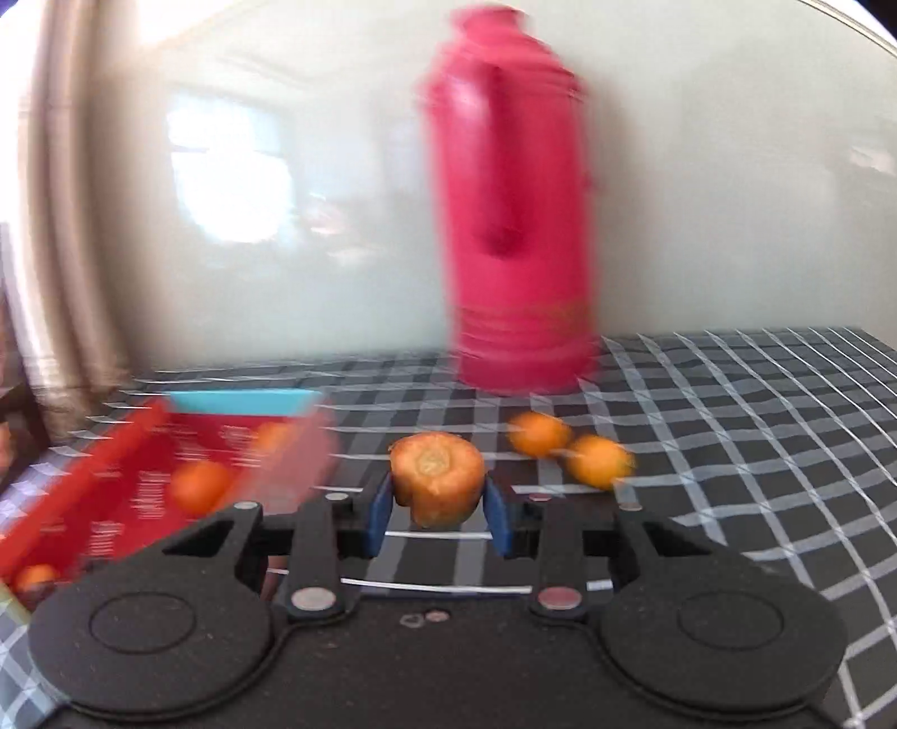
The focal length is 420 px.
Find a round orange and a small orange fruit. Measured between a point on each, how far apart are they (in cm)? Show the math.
Round orange: pixel (197, 487), depth ~ 23.6 cm
Small orange fruit: pixel (533, 434), depth ~ 27.1 cm
Gap across the image ~ 22.5 cm
Depth gap = 27.1 - 23.6 = 3.5 cm
Distance = sqrt(gap across the image**2 + depth gap**2) = sqrt(22.5**2 + 3.5**2) = 22.8 cm
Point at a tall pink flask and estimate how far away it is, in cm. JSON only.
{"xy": [503, 102], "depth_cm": 26.2}
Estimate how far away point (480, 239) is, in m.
0.315
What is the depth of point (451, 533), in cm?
22.5
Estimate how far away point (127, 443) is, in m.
0.263
